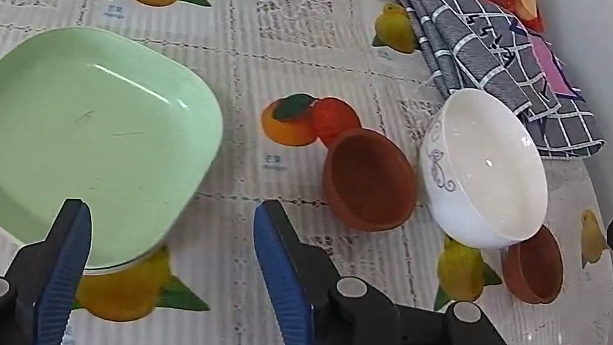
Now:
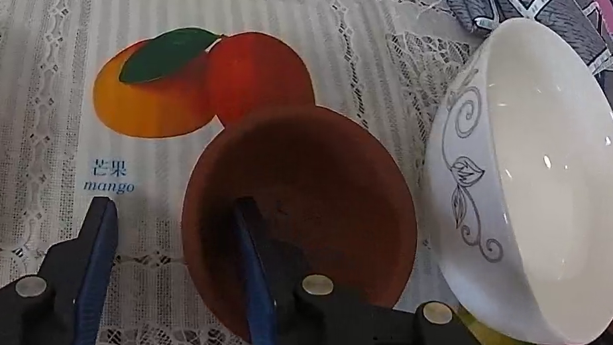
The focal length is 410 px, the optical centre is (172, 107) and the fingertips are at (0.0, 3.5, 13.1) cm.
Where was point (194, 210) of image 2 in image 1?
[317, 181]
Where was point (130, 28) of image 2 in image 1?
[273, 91]
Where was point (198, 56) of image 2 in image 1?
[308, 108]
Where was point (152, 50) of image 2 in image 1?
[286, 104]
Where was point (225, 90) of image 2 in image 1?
[322, 125]
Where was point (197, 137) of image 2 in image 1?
[311, 146]
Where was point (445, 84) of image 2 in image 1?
[428, 127]
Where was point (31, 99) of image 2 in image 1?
[231, 124]
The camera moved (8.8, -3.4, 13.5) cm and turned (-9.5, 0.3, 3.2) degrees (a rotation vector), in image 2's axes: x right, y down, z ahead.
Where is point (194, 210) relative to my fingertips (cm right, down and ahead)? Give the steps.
Match in image 1: (317, 181)
Lens distortion: too large to triangulate
Depth by eye ≈ 10.0 cm
Right of the camera = (x − centre x) × depth / focal length = (194 − 172) × 10.0 / 410 = 0.5 cm
Down from the camera = (y − centre y) × depth / focal length = (210 − 107) × 10.0 / 410 = 2.5 cm
Offset = (right, down, depth) − fingertips = (0.5, 2.5, 10.0) − (0.0, 3.5, 13.1) = (0.5, -1.0, -3.1) cm
Would closing now pinch that exact spot? maybe
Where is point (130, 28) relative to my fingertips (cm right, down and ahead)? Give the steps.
Match in image 1: (273, 91)
Lens distortion: small
With the camera's turn undone = (273, 91) rotated by (9.5, -0.3, -3.2) degrees = (270, 16)
Shift in x = 270 − 130 = 140 px
Pixels from centre = 270 − 172 = 98 px
Depth = (focal length × move right − pixels from centre × move ahead) / shift = (410 × 8.8 − 98 × 13.5) / 140 = (3608 − 1323) / 140 = 2285 / 140 = 16.3 cm
Right of the camera = (x − centre x) × depth / focal length = (130 − 172) × 16.3 / 410 = -1.7 cm
Down from the camera = (y − centre y) × depth / focal length = (28 − 107) × 16.3 / 410 = -3.1 cm
Offset = (right, down, depth) − fingertips = (-1.7, -3.1, 16.3) − (0.0, 3.5, 13.1) = (-1.7, -6.6, 3.2) cm
Would closing now pinch that exact spot? no
